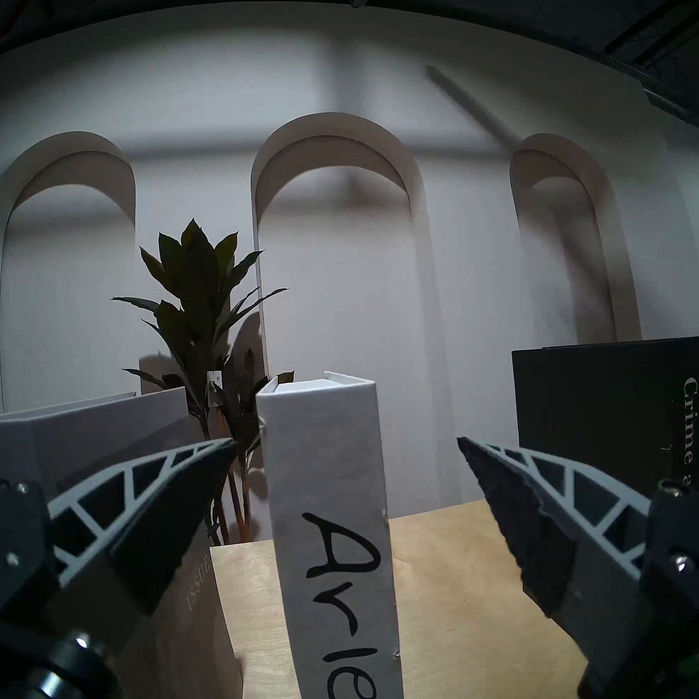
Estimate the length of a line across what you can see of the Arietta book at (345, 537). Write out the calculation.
Actual size: about 3.9 cm
Edge pixels: (274, 544), (390, 533)
Size in pixels = sqrt((390 - 274)^2 + (544 - 533)^2) = 117 px
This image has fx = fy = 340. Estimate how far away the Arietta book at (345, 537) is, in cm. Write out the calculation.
Depth = focal length * actual size / size in pixels = 340 * 3.9 / 117 = 11.3 cm
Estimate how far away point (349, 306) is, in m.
1.667
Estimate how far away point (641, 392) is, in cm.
19.9
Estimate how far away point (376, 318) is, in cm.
168.7
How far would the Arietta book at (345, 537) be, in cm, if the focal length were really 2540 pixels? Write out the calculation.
Depth = focal length * actual size / size in pixels = 2540 * 3.9 / 117 = 84.7 cm
